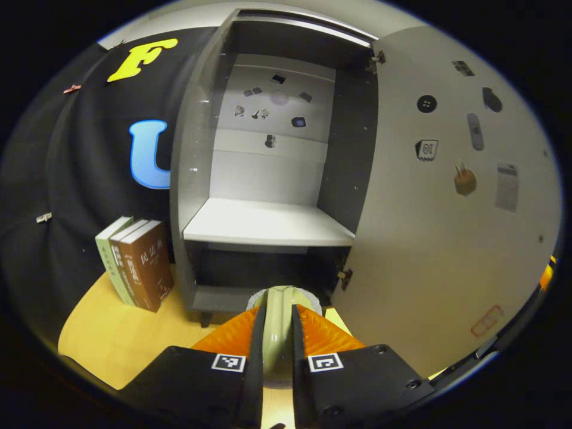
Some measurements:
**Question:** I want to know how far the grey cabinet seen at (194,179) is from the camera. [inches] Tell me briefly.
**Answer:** Its depth is about 14.0 in.

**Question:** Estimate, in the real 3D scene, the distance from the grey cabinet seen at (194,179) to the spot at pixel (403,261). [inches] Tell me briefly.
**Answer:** It comes to 16.4 in.

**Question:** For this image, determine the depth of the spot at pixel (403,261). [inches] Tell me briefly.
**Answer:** 9.5 in from the camera.

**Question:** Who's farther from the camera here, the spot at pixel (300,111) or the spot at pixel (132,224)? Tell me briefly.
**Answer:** The spot at pixel (300,111) is farther.

